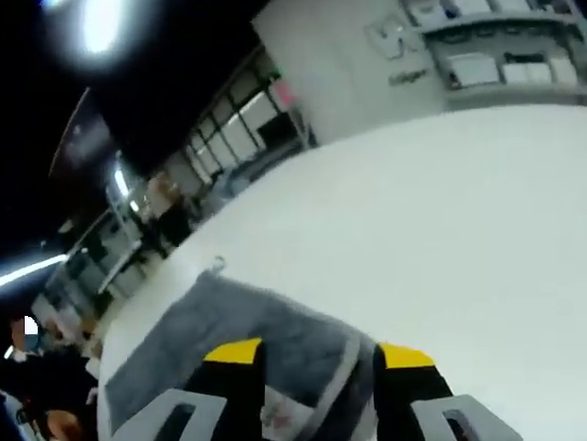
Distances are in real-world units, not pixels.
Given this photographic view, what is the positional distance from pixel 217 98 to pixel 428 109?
411.7cm

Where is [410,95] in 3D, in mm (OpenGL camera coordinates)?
(1188, 1352, -1915)

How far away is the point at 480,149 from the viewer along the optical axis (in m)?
0.26

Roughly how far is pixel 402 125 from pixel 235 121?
4553 mm

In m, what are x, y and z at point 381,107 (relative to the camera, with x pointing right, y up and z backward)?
(0.950, 1.289, -2.197)

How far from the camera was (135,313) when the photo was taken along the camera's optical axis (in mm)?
470

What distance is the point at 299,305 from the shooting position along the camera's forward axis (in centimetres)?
19.7

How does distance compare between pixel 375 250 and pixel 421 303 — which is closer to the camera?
pixel 421 303

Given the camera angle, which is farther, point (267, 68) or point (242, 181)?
point (267, 68)

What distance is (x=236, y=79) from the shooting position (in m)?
3.77

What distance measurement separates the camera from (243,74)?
3618 millimetres

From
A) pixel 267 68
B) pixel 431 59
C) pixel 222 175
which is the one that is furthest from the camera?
pixel 267 68

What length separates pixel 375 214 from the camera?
27.0 cm

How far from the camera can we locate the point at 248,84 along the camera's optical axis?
3726 mm

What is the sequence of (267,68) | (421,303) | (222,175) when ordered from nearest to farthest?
(421,303), (222,175), (267,68)

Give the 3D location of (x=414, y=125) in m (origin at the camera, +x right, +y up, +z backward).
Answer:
(0.348, 0.290, -0.569)

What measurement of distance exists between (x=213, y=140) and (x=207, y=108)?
3.123ft

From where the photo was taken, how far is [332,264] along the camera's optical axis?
23.0 cm

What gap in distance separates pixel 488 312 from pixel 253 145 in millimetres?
4929

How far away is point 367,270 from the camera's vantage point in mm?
195

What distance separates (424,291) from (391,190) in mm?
191

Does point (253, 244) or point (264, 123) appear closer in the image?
point (253, 244)

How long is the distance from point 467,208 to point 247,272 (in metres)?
0.29
